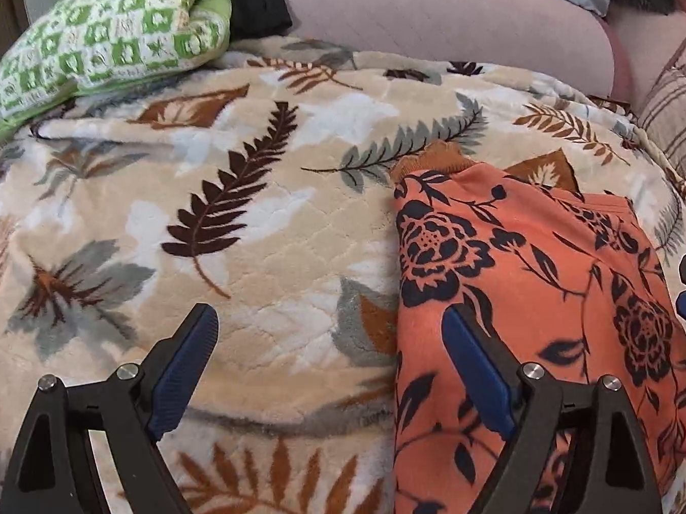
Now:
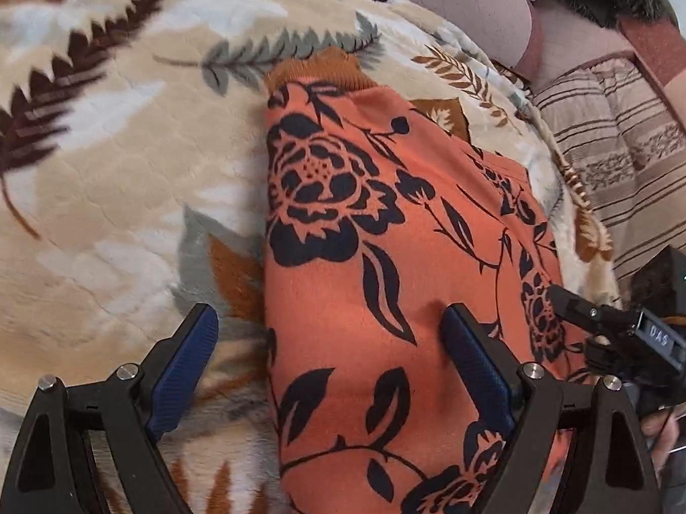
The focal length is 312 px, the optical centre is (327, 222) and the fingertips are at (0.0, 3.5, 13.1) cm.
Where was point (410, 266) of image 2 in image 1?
[500, 297]
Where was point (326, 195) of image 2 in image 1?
[437, 257]
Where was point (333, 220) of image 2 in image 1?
[441, 273]
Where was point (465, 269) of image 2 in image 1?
[549, 298]
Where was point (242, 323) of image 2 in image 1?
[382, 356]
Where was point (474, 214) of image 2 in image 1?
[562, 253]
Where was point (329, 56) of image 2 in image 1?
[434, 149]
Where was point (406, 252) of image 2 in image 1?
[497, 288]
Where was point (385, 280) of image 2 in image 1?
[481, 309]
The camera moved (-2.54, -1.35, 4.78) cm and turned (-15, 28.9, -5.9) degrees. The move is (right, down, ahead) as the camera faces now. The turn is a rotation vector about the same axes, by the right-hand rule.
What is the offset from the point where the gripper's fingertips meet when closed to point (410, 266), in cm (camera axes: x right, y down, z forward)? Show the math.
Same point in image 1: (500, 297)
Lens distortion: too large to triangulate
Depth ≈ 11.1 cm
Right of the camera = (x − centre x) × depth ÷ focal length = (410 − 327) × 11.1 ÷ 312 = 3.0 cm
Down from the camera = (y − centre y) × depth ÷ focal length = (266 − 222) × 11.1 ÷ 312 = 1.6 cm
From the fingertips = (right, down, depth) − fingertips = (3.0, 1.6, 11.1) − (0.0, 3.5, 13.1) = (3.0, -1.9, -2.0) cm
Would closing now pinch that exact spot? no
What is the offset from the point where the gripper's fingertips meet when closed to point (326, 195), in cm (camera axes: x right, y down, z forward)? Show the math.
Same point in image 1: (437, 257)
Lens distortion: too large to triangulate
Depth ≈ 11.8 cm
Right of the camera = (x − centre x) × depth ÷ focal length = (326 − 327) × 11.8 ÷ 312 = 0.0 cm
Down from the camera = (y − centre y) × depth ÷ focal length = (195 − 222) × 11.8 ÷ 312 = -1.0 cm
From the fingertips = (right, down, depth) − fingertips = (0.0, -1.0, 11.8) − (0.0, 3.5, 13.1) = (0.0, -4.5, -1.3) cm
Would closing now pinch that exact spot? no
